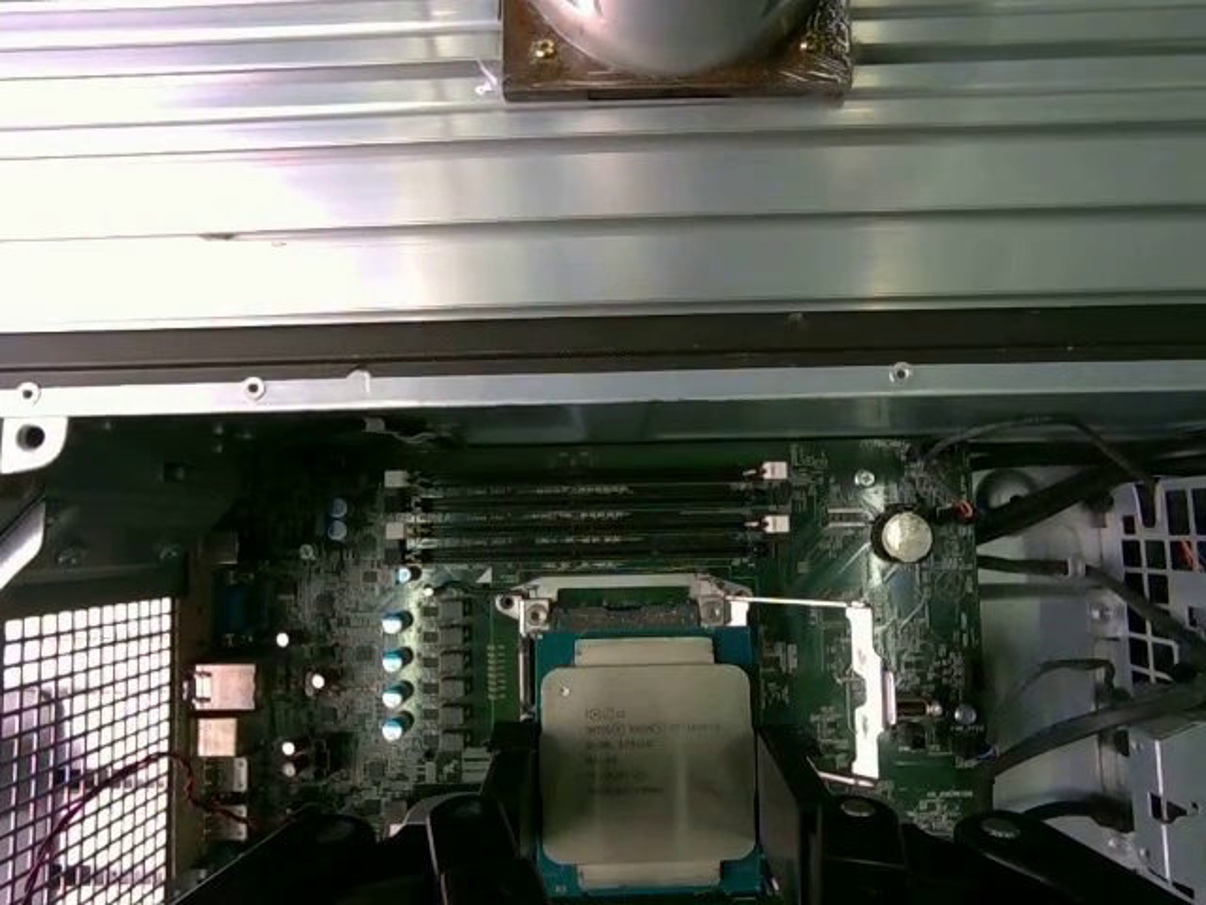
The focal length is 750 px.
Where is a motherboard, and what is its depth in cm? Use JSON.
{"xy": [387, 574], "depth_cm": 30.2}
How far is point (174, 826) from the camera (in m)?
0.263
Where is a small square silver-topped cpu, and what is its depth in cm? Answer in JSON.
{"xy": [647, 745], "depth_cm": 14.5}
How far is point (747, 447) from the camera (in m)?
0.303
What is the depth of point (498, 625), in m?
0.301
